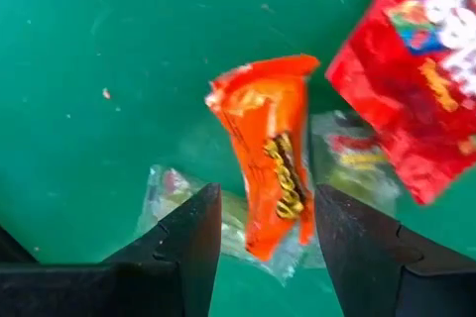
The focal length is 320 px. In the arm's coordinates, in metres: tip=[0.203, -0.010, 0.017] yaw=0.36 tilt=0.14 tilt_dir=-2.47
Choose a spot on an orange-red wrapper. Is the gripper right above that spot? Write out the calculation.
Orange-red wrapper: at (273, 174)
Where the gripper would land: (270, 192)
Offset right in the image ≈ 0.000 m
Offset up in the image ≈ 0.006 m
Image right, in the arm's axes = (cos(yaw), sin(yaw)) = (cos(0.36), sin(0.36)) = (0.936, 0.352)
Image up, in the arm's axes = (-sin(yaw), cos(yaw)) = (-0.352, 0.936)
Move = offset right × image right + offset up × image up = 0.000 × (0.936, 0.352) + 0.006 × (-0.352, 0.936) = (-0.002, 0.006) m
New position = tip + move = (0.203, -0.010) + (-0.002, 0.006) = (0.201, -0.004) m
Length of the move = √((-0.002)² + 0.006²) = 0.006 m
Lined up (within 0.02 m)? 0.006 < 0.02, so yes
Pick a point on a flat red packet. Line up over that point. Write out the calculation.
Flat red packet: at (444, 78)
Where the gripper would land: (270, 192)
Offset right in the image ≈ 0.052 m
Offset up in the image ≈ 0.039 m
Image right, in the arm's axes = (cos(yaw), sin(yaw)) = (cos(0.36), sin(0.36)) = (0.936, 0.352)
Image up, in the arm's axes = (-sin(yaw), cos(yaw)) = (-0.352, 0.936)
Move = offset right × image right + offset up × image up = 0.052 × (0.936, 0.352) + 0.039 × (-0.352, 0.936) = (0.035, 0.055) m
New position = tip + move = (0.203, -0.010) + (0.035, 0.055) = (0.238, 0.045) m
Length of the move = √(0.035² + 0.055²) = 0.065 m
Already lined up (within 0.02 m)? 0.065 ≥ 0.02, so no
